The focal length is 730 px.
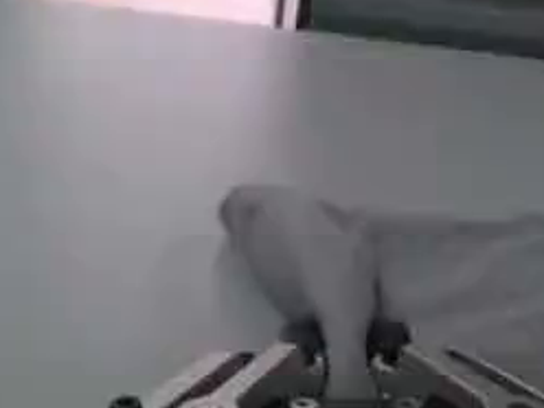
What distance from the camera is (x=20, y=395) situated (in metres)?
0.202

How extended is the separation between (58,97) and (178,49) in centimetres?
13.2

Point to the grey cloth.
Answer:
[308, 259]

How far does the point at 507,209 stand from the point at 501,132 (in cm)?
11.4

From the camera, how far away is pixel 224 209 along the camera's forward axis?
0.967 feet

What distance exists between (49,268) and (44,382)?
58mm

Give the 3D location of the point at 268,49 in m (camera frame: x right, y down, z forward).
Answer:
(-0.002, -0.117, 0.542)

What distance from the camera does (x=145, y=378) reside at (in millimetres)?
213

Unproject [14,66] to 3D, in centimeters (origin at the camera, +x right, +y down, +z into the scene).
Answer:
(-15.5, -8.3, 43.8)

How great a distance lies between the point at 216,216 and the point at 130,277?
5.8 cm

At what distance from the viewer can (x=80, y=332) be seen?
22.7 centimetres

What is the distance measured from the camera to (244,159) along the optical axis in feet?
1.174

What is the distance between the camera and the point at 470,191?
356 millimetres

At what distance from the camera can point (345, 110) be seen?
43.9cm

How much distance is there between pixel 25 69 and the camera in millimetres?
436
